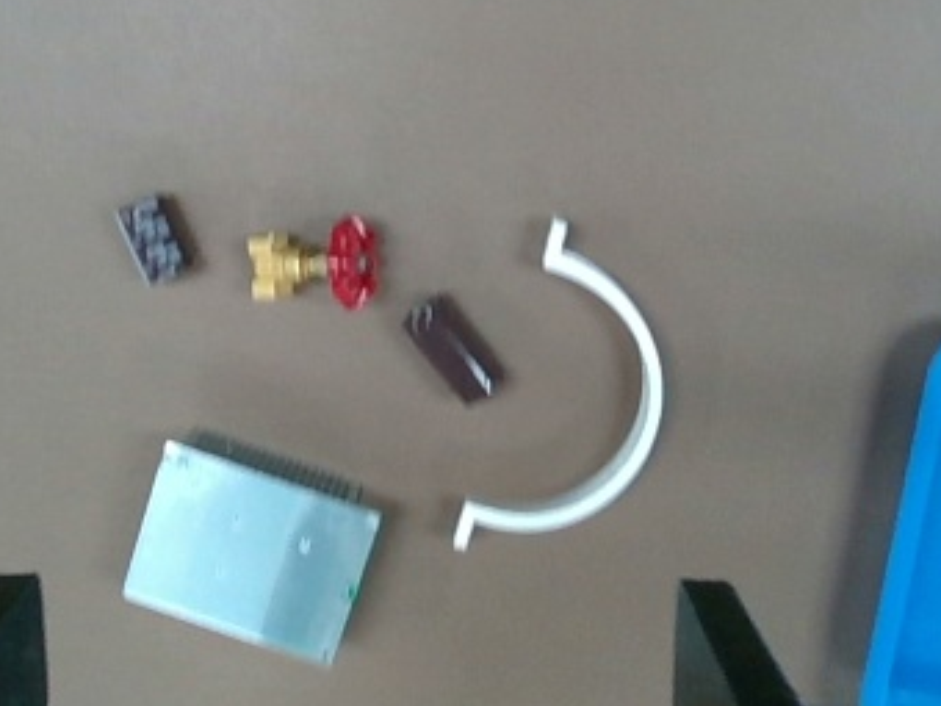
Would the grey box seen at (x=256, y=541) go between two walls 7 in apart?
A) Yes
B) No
A
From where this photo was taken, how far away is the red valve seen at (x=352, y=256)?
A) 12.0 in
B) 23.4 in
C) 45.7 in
B
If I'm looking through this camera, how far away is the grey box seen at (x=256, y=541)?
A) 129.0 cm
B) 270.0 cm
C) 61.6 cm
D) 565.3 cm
C
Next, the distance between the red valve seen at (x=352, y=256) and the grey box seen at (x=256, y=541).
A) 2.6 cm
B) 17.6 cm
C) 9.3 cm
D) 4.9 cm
B
